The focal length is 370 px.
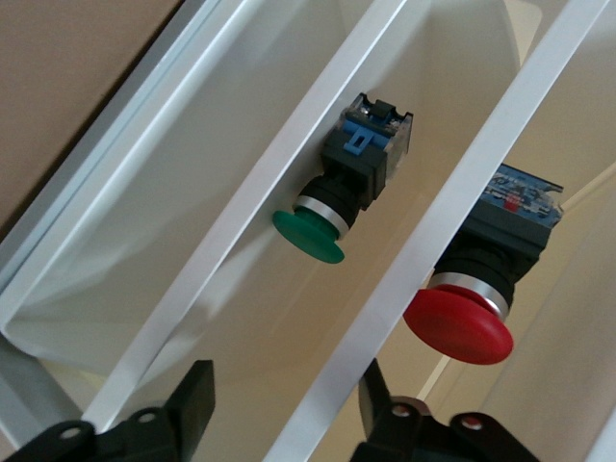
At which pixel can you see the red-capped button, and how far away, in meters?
(472, 303), 0.120 meters

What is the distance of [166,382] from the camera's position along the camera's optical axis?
16.2 centimetres

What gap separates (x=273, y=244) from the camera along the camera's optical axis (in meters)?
0.187

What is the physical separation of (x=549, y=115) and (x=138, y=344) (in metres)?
0.241

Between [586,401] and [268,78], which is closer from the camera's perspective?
[586,401]

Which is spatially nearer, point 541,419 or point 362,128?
point 541,419

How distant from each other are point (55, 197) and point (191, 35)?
92 mm

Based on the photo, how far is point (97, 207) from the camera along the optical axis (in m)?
0.166

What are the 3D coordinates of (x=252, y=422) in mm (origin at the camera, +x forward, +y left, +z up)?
(239, 38, -120)

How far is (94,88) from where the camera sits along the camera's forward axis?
0.522ft

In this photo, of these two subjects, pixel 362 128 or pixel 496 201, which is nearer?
pixel 496 201

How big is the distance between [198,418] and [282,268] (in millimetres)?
104

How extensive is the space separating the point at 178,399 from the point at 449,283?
3.93 inches

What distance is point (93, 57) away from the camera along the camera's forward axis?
6.00 inches

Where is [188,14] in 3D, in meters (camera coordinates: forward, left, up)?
(0.164, 0.054, 0.098)

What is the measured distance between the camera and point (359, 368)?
0.389ft

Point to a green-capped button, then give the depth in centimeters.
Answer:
(322, 217), 16.3 centimeters

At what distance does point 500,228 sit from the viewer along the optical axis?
0.136 m

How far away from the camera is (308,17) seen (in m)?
0.206
